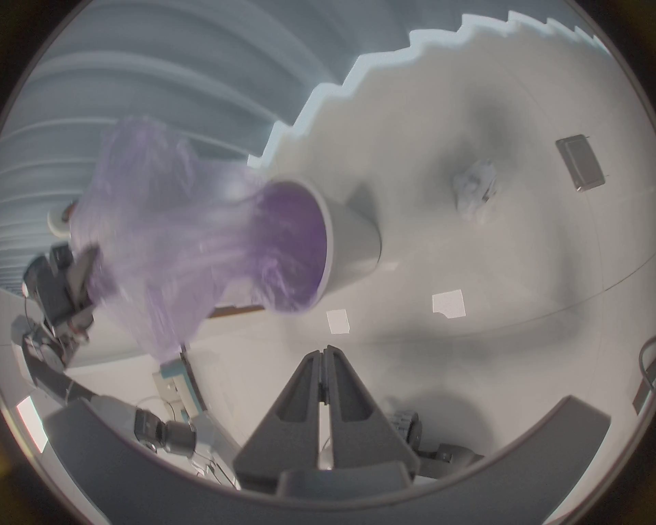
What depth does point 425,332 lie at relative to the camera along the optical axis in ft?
1.173

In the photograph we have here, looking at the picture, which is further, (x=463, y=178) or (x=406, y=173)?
(x=406, y=173)

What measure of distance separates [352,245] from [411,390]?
0.419 meters

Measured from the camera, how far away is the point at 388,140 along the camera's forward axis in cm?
37.3

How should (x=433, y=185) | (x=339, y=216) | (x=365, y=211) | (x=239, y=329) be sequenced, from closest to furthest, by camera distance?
(x=339, y=216), (x=433, y=185), (x=365, y=211), (x=239, y=329)

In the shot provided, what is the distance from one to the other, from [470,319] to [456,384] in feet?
0.541

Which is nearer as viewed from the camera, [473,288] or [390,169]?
[473,288]

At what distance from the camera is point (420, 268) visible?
0.363m

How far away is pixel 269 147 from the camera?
648 mm

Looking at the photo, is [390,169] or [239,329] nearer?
[390,169]

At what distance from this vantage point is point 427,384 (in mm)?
347

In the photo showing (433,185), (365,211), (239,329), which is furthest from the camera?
(239,329)

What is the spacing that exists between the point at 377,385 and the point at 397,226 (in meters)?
0.434

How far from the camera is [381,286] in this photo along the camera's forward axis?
42.0 centimetres

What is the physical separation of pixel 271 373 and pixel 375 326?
2.038 feet

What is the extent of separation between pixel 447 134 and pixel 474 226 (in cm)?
21.6

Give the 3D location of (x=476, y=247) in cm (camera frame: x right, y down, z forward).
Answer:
(30.2, -3.1, 29.0)

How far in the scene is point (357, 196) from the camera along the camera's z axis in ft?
1.450

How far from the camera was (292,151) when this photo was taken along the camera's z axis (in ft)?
1.878

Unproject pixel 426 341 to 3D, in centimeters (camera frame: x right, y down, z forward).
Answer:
(23.2, 18.0, 35.6)

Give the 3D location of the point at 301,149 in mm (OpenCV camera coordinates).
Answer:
(-88, -396, 545)

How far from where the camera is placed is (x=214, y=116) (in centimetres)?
40.9

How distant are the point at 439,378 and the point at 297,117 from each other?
885 millimetres
